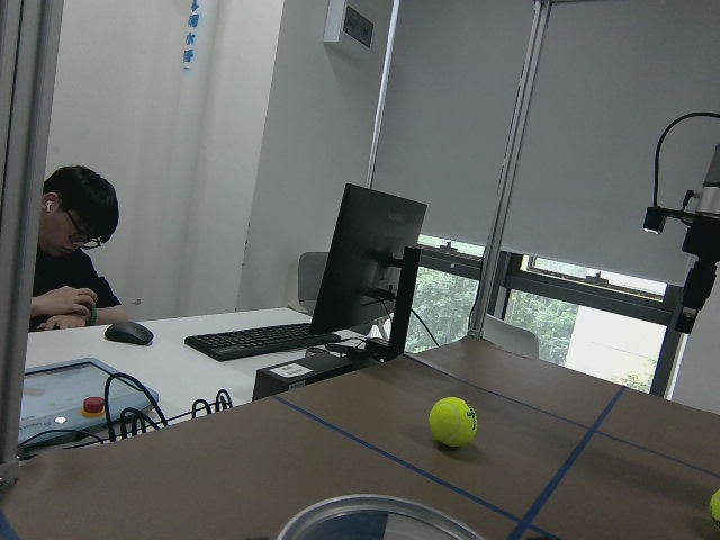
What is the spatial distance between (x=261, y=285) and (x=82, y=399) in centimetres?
168.1

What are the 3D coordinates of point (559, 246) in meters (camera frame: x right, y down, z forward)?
(0.970, -0.124, 2.531)

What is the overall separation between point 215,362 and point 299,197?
1550 mm

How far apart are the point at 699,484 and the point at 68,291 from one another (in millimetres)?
1421

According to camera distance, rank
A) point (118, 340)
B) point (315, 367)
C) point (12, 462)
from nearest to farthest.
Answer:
point (12, 462)
point (315, 367)
point (118, 340)

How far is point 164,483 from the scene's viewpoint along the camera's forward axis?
53.6 cm

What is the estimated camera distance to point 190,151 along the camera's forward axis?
8.343 feet

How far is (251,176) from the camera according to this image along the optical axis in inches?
92.56

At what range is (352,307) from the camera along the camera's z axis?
1173 millimetres

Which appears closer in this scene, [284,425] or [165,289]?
[284,425]

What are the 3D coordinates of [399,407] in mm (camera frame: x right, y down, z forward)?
(65, 220, 848)

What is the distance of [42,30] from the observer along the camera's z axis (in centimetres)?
44.1

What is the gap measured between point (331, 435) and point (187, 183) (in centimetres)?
211.9

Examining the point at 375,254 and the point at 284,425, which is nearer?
the point at 284,425

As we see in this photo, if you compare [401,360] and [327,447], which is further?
[401,360]

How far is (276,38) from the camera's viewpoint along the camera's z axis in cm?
227.6

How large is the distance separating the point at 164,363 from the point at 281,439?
526mm

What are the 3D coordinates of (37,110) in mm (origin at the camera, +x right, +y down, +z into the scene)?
(-274, -138, 443)

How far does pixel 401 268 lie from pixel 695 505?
731 millimetres

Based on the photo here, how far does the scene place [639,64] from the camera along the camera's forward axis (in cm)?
235.8

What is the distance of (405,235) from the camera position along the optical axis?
133.9cm

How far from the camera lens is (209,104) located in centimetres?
247.4

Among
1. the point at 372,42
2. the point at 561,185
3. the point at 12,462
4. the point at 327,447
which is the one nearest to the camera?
the point at 12,462
